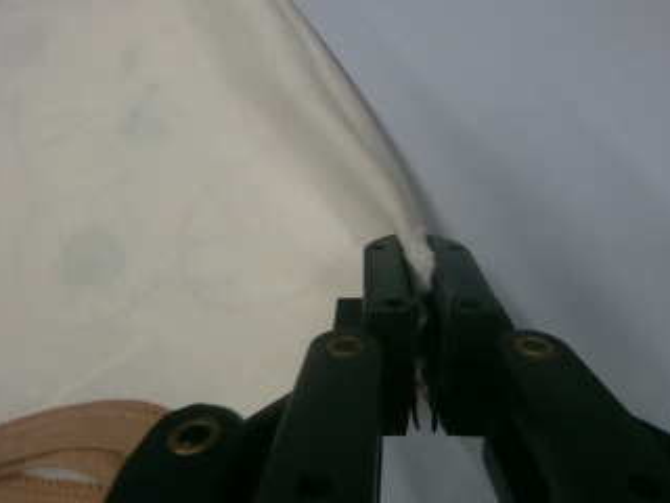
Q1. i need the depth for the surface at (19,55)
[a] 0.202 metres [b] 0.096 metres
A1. a

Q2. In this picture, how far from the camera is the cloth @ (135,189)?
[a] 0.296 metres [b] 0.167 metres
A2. b

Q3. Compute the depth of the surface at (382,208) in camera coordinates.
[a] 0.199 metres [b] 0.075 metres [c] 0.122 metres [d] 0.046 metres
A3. c

